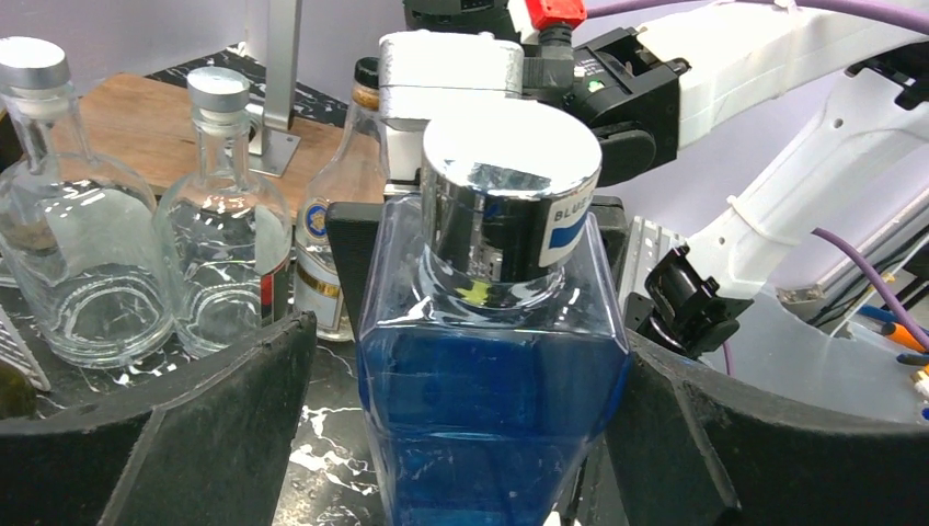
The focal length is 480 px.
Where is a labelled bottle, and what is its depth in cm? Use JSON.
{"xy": [224, 216], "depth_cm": 32.0}
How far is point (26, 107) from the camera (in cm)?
25.6
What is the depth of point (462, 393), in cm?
10.4
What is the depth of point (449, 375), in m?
0.10
